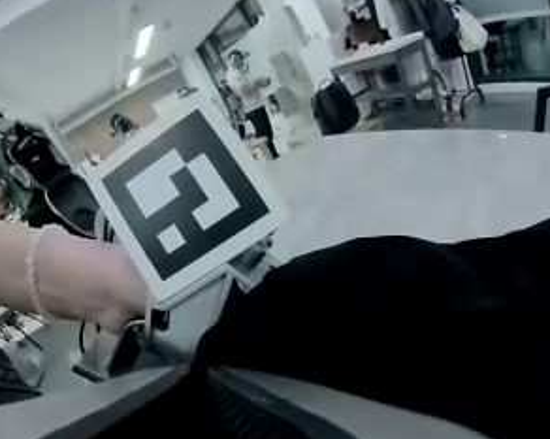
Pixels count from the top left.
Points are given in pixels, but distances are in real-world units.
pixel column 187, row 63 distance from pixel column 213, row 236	5.0 m
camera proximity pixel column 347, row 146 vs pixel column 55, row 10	pixel column 347, row 146
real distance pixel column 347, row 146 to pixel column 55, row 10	2.9 m
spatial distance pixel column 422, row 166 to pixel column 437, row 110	2.1 m
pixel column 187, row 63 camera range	4.1 m
